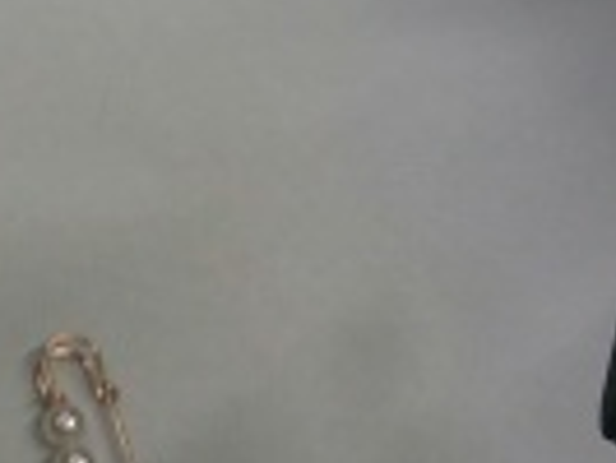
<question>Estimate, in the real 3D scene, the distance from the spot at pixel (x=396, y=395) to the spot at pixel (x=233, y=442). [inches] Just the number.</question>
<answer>1</answer>
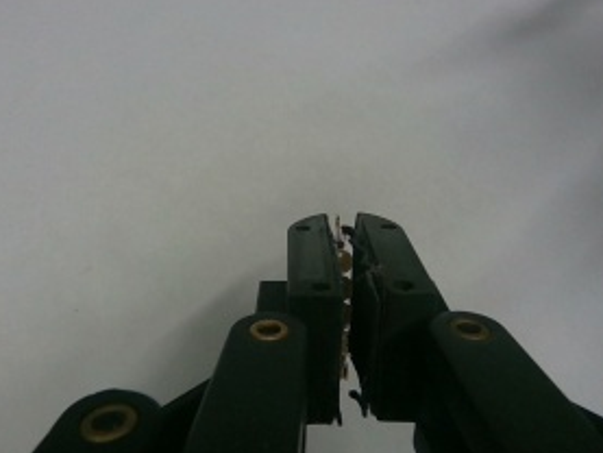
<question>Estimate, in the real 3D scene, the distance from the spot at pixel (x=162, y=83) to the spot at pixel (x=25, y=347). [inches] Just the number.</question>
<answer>4</answer>
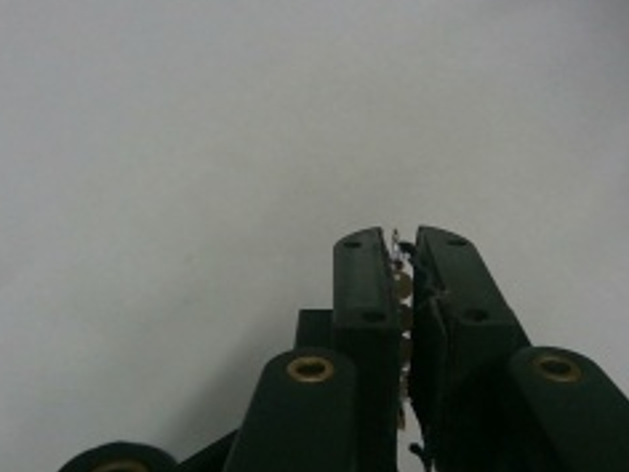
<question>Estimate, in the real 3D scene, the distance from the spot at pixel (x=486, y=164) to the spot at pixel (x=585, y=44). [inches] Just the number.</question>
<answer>3</answer>
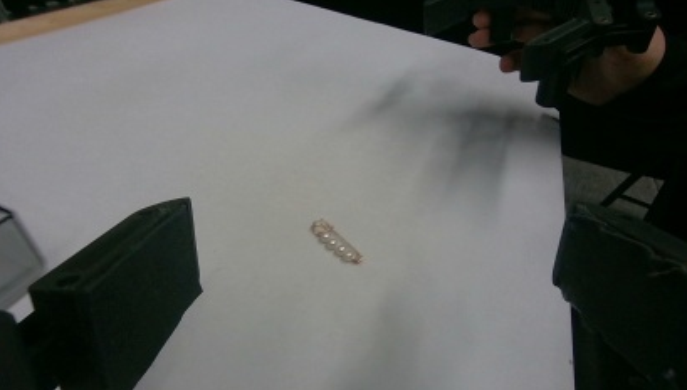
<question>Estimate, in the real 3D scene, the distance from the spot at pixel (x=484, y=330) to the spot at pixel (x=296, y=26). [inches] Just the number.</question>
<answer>17</answer>
